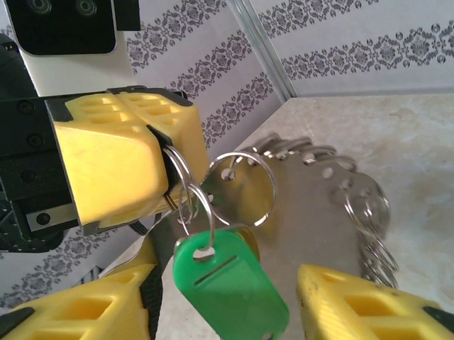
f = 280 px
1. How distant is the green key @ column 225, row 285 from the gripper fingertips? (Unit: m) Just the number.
0.012
